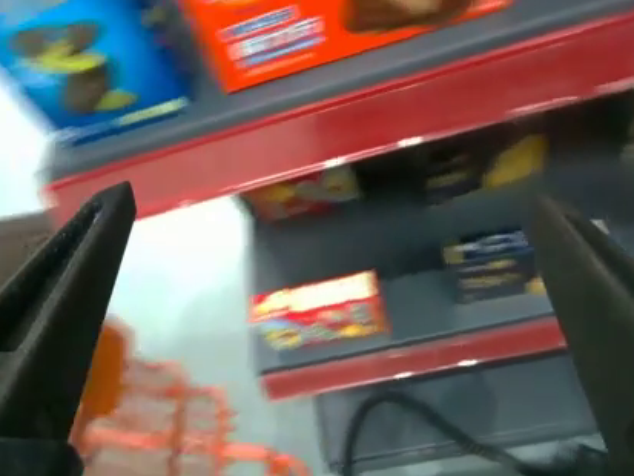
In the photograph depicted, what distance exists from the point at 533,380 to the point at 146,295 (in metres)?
1.026

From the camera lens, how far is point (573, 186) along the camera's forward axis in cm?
72.1

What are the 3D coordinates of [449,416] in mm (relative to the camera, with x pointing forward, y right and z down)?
(1010, 256, 346)

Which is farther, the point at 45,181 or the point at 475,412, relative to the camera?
the point at 475,412

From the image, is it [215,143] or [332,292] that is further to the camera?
[332,292]

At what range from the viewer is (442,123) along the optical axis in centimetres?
30.3

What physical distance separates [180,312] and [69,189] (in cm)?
114.5

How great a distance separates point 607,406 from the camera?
0.098 m

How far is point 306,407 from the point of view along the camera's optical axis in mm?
1172

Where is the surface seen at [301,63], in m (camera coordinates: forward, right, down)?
(0.305, -0.008, -0.103)

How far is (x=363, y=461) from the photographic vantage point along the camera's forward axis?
40.56 inches

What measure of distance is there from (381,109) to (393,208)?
19.10 inches

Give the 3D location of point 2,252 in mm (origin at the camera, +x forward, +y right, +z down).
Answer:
(414, -260, 12)

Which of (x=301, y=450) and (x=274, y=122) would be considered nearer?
(x=274, y=122)

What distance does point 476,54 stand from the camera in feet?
0.944

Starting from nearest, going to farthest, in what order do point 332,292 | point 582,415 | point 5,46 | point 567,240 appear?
point 567,240 < point 5,46 < point 332,292 < point 582,415

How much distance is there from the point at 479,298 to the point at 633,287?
574 mm

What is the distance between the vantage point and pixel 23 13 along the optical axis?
0.255 meters

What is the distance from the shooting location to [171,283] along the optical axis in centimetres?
147.7

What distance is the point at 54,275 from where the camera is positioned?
0.321ft

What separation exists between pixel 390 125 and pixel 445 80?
38 mm

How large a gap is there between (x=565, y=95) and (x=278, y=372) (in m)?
0.495

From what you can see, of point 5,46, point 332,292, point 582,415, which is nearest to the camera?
point 5,46
